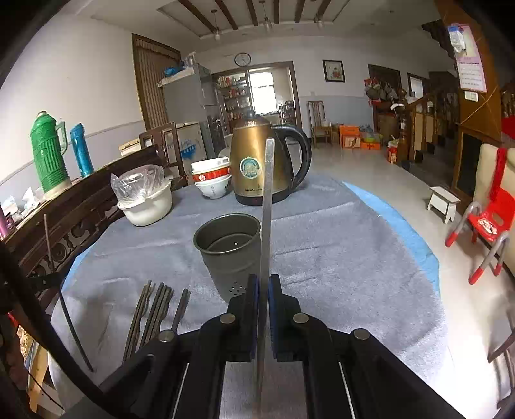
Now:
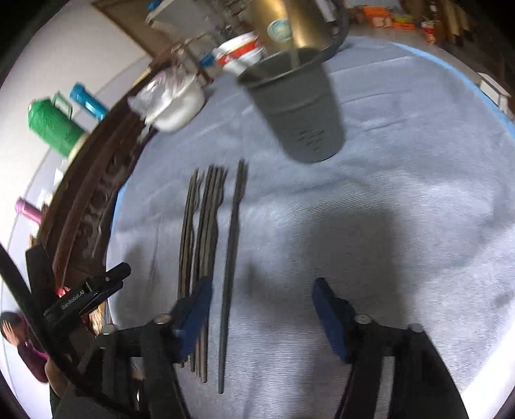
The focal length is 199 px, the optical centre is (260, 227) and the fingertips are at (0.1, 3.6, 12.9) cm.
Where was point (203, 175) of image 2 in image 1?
[154, 287]
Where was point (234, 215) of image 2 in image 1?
[173, 331]
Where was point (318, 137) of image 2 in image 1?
[242, 292]
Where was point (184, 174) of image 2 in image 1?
[139, 277]
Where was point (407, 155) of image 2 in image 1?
[312, 308]
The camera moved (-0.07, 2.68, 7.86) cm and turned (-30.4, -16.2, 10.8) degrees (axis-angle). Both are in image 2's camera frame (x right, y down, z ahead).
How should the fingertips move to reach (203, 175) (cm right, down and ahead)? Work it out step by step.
Same point in image 1: (154, 287)
Lens distortion: too large to triangulate
Depth by eye ≈ 27.1 cm
Right of the camera ≈ -8.3 cm
Down from the camera ≈ -7.4 cm
From the fingertips = (right, down, depth) − fingertips = (-8.3, -7.4, 27.1) − (0.1, 3.6, 12.9) = (-8.4, -11.0, 14.2) cm
Between the fingers? no
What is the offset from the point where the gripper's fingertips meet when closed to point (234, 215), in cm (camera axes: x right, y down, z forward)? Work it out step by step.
Same point in image 1: (173, 331)
Lens distortion: too large to triangulate
Depth by eye ≈ 20.7 cm
Right of the camera = (x − centre x) × depth ÷ focal length = (234 − 260) × 20.7 ÷ 199 = -2.7 cm
Down from the camera = (y − centre y) × depth ÷ focal length = (215 − 227) × 20.7 ÷ 199 = -1.2 cm
From the fingertips = (right, down, depth) − fingertips = (-2.7, -1.2, 20.7) − (0.1, 3.6, 12.9) = (-2.8, -4.8, 7.8) cm
Between the fingers? no
